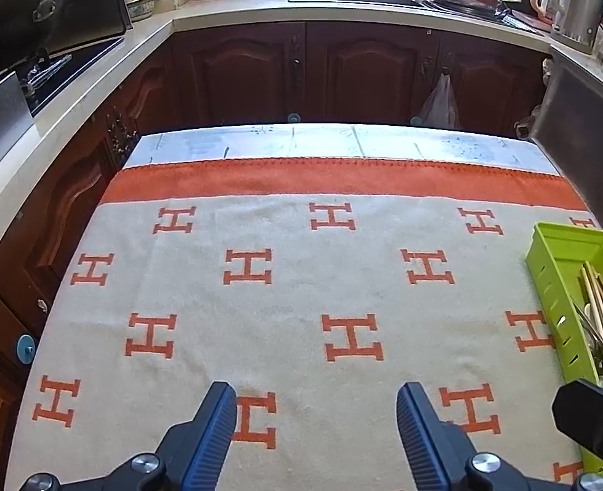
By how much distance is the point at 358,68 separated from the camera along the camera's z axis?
961 mm

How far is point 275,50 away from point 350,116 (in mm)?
296

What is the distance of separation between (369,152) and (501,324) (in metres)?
0.299

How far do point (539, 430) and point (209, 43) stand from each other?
3.443ft

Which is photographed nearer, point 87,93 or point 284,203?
point 284,203

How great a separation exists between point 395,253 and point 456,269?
64 millimetres

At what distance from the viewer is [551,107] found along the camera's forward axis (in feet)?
2.970

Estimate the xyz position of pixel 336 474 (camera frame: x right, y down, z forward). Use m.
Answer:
(0.023, 0.158, 0.227)

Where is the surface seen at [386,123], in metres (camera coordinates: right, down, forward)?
(0.251, -0.373, 1.085)

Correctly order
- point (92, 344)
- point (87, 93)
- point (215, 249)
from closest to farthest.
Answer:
point (92, 344) → point (215, 249) → point (87, 93)

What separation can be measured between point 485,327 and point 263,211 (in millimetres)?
259

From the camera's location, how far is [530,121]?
1.022 meters

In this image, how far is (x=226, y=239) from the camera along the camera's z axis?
1.274ft

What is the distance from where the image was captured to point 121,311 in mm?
326

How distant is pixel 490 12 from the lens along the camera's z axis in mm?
969

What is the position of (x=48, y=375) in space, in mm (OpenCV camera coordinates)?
(-235, 111, 276)

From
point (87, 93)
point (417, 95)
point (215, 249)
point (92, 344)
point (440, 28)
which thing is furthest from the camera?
point (417, 95)

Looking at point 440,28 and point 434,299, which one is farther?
point 440,28

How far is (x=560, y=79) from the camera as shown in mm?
840

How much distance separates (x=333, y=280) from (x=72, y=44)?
37.20 inches

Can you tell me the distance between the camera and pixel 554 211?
1.402 feet

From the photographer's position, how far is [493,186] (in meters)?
0.457

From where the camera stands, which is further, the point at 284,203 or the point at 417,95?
the point at 417,95
